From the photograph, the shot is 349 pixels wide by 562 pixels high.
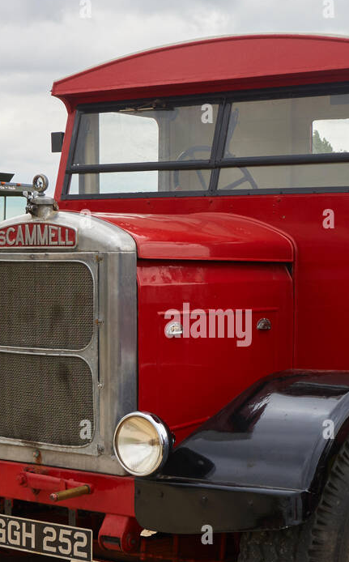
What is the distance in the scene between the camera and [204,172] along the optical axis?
4.72 m

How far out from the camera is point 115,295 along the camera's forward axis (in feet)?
11.7

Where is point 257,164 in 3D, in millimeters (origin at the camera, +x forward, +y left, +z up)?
(4603, -381, 527)

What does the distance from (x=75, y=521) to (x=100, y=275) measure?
1.01 m

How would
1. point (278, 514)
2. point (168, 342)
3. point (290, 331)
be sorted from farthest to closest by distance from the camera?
point (290, 331), point (168, 342), point (278, 514)

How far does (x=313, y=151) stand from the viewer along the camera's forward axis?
178 inches

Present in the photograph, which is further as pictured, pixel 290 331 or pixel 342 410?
pixel 290 331

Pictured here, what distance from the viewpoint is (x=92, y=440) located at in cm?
364

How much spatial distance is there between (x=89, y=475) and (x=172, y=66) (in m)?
2.13

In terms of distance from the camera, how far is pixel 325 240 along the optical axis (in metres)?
4.42

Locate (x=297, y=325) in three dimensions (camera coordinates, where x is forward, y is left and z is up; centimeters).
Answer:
(449, -55, -20)

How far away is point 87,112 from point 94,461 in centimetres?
218

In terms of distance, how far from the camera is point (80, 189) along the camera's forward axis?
204 inches

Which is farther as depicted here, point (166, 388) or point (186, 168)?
point (186, 168)

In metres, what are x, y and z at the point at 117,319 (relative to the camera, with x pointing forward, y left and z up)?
(3.58, 0.20, -0.14)

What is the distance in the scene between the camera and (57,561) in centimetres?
474

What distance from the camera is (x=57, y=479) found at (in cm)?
370

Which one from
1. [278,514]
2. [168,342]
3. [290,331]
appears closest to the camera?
[278,514]

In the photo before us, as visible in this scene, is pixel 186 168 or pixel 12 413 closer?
pixel 12 413

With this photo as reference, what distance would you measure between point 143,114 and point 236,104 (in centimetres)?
52

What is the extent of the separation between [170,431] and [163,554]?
51 centimetres

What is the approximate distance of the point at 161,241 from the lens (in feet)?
12.4

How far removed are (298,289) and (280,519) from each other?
59.3 inches
